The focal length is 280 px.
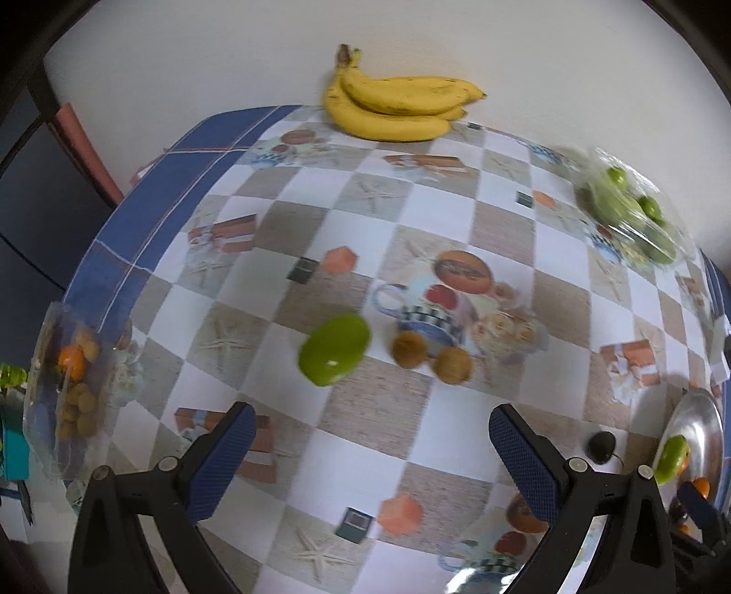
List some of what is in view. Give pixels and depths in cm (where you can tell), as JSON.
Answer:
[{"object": "green apple", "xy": [333, 349], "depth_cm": 17.1}, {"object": "clear container", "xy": [68, 397]}]

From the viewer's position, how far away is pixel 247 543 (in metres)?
0.146

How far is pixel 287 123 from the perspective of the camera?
346mm

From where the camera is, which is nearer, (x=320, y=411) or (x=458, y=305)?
(x=320, y=411)

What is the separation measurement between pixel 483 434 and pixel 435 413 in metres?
0.038

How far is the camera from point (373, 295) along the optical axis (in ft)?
0.716

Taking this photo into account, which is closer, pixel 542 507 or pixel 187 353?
pixel 542 507

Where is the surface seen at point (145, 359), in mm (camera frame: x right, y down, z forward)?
(-218, 37, 207)

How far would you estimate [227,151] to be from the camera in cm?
33.1

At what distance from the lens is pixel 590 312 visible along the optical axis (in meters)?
0.201

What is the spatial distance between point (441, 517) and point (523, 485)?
0.358 ft

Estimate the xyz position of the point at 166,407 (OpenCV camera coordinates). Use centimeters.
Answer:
(-17.8, 7.5, 18.9)

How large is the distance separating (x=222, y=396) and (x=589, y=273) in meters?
0.354

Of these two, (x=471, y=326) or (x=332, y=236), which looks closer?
(x=471, y=326)

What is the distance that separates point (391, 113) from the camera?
0.275m

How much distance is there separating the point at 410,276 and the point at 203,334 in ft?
0.606

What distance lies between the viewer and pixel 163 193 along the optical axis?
309mm

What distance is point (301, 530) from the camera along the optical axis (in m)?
0.152
